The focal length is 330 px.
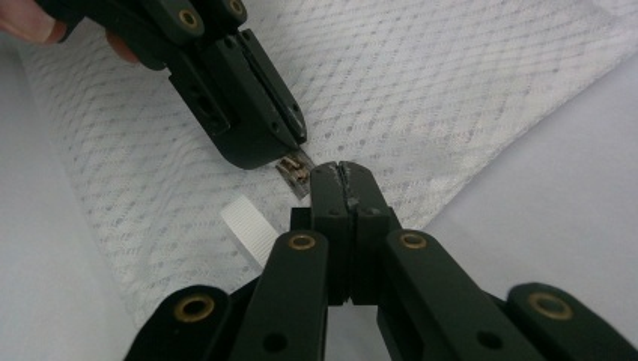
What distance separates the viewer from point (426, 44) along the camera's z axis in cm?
13.5

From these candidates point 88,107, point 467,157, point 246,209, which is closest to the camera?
point 246,209

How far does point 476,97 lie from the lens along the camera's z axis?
122 millimetres

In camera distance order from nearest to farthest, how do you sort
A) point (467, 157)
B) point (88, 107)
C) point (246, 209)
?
1. point (246, 209)
2. point (467, 157)
3. point (88, 107)

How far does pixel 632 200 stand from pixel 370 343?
0.093m

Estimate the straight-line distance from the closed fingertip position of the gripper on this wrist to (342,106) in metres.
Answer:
0.039

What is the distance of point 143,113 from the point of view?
0.140 metres

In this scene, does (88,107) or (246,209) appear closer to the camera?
(246,209)

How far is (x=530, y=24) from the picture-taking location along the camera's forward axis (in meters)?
0.131

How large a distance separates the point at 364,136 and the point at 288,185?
0.034m

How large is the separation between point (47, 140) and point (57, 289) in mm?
69

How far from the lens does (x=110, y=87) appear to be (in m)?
0.147

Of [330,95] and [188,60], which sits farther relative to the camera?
[330,95]

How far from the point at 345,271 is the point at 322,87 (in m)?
0.081

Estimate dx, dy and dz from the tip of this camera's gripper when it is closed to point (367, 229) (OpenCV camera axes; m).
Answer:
(0.002, 0.005, -0.039)

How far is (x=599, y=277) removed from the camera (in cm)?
9.5

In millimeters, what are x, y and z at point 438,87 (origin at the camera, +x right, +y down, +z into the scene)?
(46, -36, 126)

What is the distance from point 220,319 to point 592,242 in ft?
0.359

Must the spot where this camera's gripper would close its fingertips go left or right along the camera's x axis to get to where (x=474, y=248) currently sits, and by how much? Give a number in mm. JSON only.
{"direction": "right", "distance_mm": 40}

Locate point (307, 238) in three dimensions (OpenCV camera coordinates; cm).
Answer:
(-0.2, 1.3, 7.1)

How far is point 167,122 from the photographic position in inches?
5.37

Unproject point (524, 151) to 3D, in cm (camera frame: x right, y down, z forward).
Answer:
(7.1, -1.0, 11.2)

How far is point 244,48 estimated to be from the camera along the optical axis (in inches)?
4.19

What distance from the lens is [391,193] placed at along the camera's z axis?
0.112 m

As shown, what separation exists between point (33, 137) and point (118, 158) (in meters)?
0.051

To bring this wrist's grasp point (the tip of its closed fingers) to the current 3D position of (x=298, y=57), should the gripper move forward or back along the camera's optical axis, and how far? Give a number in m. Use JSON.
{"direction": "forward", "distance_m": 0.028}

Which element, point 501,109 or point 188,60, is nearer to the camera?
point 188,60
